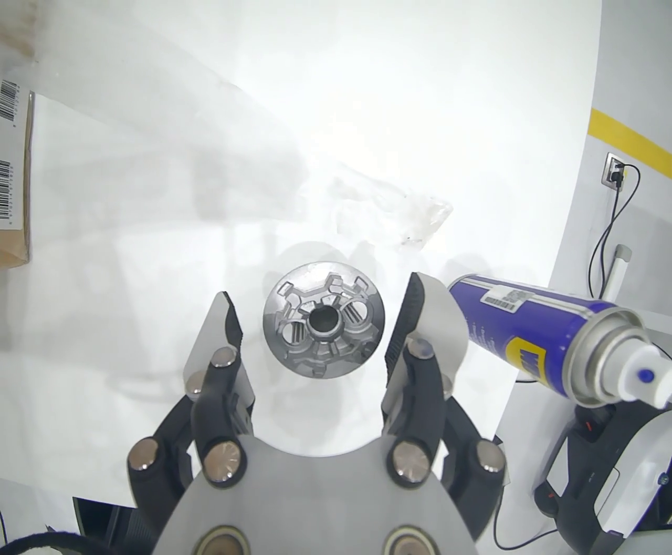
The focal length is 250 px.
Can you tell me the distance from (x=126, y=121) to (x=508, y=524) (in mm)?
1826

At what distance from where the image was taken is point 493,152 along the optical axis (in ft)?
0.540

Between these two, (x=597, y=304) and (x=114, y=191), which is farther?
(x=114, y=191)

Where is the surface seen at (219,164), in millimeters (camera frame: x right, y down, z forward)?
(-66, -68, 150)

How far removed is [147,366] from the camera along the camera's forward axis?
17.1cm

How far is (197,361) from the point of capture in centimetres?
8.8

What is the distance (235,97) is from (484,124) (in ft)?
0.521

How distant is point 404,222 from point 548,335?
0.323 feet

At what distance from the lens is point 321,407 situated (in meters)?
0.190

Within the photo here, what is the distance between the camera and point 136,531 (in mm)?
519

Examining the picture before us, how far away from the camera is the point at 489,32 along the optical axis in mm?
148

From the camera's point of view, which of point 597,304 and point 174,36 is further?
point 174,36

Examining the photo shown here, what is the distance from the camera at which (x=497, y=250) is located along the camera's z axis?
0.588 ft

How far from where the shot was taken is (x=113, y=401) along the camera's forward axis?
17.4cm

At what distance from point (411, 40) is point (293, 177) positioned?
11.3cm

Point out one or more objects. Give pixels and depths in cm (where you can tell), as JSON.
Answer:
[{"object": "blue spray can", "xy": [524, 330], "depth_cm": 11.6}, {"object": "crumpled clear plastic bag", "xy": [392, 213]}, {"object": "round grey metal disc", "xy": [324, 328], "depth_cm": 11.4}]

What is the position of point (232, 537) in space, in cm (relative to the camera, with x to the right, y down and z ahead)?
(-1.8, 4.8, 4.6)
